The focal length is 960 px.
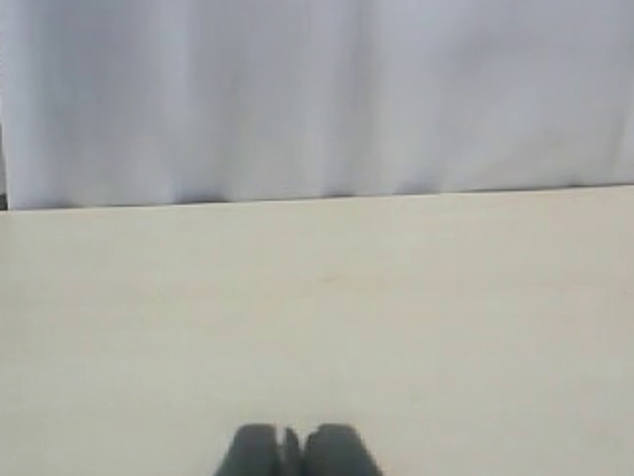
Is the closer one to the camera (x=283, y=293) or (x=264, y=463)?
(x=264, y=463)

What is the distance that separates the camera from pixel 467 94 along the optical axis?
0.650m

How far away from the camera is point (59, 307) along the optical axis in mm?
559

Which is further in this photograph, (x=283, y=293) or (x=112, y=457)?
(x=283, y=293)

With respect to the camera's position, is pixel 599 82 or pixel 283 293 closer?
pixel 283 293

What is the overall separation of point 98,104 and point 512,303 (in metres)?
0.303

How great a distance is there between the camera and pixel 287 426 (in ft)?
1.466

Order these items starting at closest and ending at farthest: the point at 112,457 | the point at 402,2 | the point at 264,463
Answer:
the point at 264,463 → the point at 112,457 → the point at 402,2

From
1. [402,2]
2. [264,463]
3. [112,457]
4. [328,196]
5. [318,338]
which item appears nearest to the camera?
[264,463]

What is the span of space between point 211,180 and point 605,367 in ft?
1.017

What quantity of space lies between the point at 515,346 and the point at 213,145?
26.6cm

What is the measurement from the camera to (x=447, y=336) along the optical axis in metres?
0.515

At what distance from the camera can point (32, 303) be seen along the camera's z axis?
1.853 ft

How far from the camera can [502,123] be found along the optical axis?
66.0 centimetres

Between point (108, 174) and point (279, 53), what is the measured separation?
148mm

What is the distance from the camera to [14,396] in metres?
0.480

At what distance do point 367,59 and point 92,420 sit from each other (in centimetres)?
30.6

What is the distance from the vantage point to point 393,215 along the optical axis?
65.7 centimetres

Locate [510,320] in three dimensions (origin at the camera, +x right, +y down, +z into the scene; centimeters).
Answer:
(10.6, 4.6, 52.7)

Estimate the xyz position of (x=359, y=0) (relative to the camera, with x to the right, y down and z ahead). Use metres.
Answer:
(0.027, -0.150, 0.620)

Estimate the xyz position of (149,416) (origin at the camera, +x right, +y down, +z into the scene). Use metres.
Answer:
(-0.081, 0.086, 0.461)

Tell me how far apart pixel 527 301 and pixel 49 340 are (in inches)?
10.57

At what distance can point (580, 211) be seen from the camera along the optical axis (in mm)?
649
